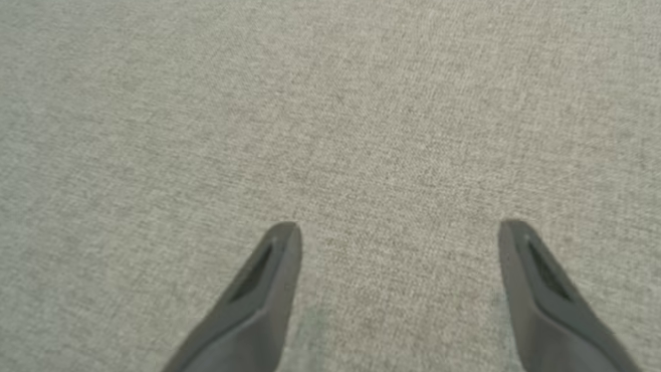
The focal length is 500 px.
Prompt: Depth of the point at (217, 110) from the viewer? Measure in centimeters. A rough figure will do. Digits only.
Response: 18

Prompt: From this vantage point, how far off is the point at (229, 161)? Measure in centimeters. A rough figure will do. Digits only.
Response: 16

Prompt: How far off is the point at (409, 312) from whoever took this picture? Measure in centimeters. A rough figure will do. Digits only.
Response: 12

